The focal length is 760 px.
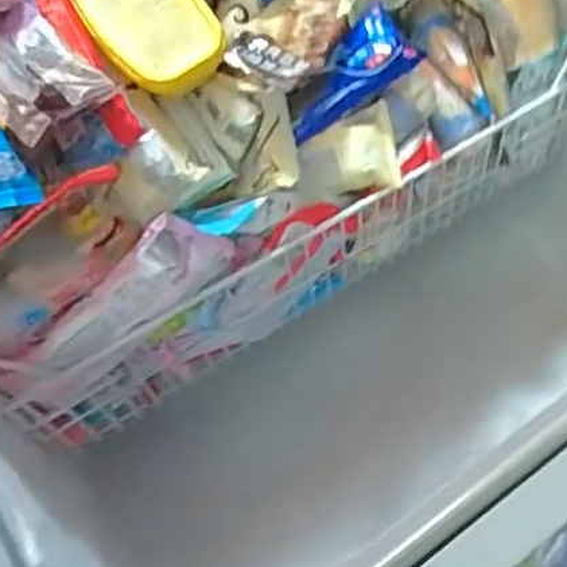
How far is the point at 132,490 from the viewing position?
3.636ft

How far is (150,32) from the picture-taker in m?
0.608

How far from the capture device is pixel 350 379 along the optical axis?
105.8 centimetres

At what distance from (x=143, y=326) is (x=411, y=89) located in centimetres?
31.1

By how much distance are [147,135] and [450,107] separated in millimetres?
310

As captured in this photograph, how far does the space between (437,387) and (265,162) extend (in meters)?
0.530

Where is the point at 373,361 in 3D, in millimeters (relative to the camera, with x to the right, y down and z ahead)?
(127, 107, 1044)

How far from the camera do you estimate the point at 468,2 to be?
0.674 m

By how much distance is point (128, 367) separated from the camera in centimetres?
69.1

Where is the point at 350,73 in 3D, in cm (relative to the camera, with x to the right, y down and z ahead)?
(6.0, -18.4, 65.5)

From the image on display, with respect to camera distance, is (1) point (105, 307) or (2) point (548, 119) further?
(2) point (548, 119)

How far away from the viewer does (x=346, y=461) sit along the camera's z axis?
1074 millimetres

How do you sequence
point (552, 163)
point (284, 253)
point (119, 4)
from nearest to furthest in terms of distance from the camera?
point (119, 4)
point (284, 253)
point (552, 163)

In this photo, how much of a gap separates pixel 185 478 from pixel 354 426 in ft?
0.799

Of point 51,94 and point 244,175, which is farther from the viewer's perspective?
point 244,175

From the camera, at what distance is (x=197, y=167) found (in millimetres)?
601

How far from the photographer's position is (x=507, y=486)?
0.400m

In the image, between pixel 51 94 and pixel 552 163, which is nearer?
pixel 51 94

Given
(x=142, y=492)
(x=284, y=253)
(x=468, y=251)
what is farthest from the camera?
(x=142, y=492)

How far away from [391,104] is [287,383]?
49.9 centimetres

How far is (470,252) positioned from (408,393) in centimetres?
22.2

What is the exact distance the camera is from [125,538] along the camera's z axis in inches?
43.89

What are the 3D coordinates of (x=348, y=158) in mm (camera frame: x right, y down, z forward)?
(58, -111, 668)
